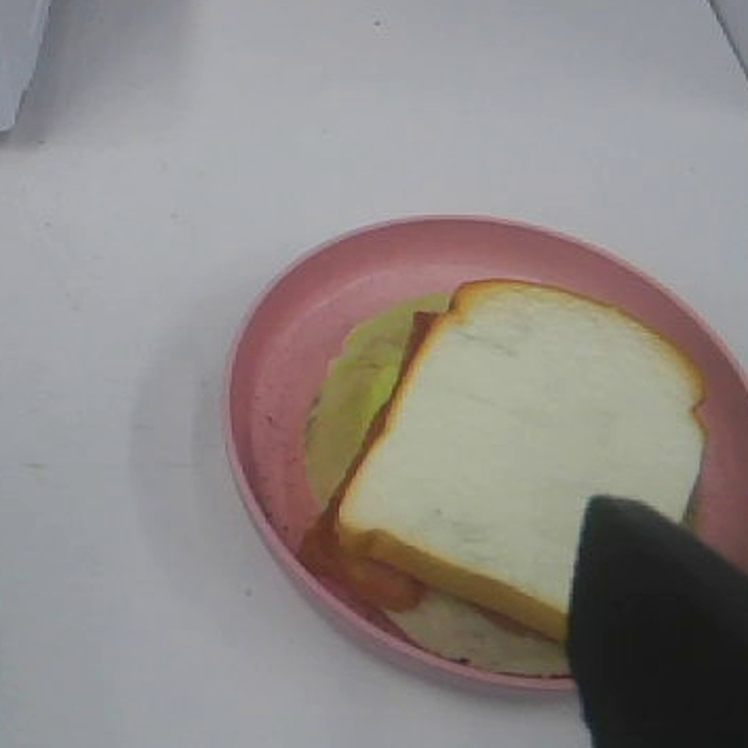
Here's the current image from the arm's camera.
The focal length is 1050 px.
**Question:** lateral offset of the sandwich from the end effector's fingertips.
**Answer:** right: 7.7 centimetres

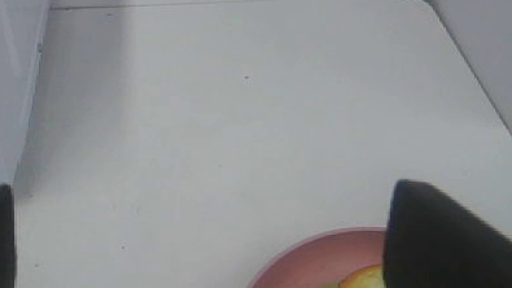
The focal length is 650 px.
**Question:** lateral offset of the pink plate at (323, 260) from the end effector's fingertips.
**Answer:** right: 8.5 centimetres

